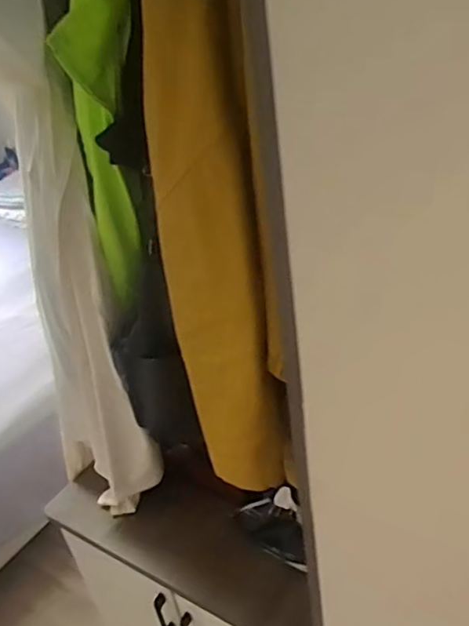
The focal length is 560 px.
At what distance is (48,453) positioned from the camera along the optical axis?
1589 millimetres

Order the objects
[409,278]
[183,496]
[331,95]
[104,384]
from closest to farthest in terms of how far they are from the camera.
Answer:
[331,95] < [409,278] < [104,384] < [183,496]

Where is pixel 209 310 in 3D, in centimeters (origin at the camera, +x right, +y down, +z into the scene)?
(-2.9, -0.2, 62.9)

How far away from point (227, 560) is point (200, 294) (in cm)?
55.3

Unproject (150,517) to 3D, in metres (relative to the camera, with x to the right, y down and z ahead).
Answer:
(-0.157, 0.381, 1.028)

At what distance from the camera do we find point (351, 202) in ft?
2.09

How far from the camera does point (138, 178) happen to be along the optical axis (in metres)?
0.74

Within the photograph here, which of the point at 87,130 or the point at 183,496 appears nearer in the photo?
the point at 87,130

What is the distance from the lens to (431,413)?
68.8 cm

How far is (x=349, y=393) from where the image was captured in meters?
0.69

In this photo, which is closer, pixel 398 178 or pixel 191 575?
pixel 398 178

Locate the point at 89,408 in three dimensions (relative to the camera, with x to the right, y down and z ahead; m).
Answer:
(-0.246, 0.161, 0.934)

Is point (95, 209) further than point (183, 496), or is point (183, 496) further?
point (183, 496)

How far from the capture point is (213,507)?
39.35 inches

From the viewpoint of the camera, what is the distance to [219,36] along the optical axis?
48.6cm

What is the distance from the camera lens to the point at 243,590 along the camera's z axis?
917mm

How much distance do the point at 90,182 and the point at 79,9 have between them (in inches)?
8.50

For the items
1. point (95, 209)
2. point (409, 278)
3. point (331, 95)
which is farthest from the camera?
point (95, 209)

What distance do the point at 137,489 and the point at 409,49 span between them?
78.5cm

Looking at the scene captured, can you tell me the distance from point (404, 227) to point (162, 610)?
2.625ft

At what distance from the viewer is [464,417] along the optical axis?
26.88 inches

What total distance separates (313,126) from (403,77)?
116 mm

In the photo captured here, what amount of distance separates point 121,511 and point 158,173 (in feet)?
2.23
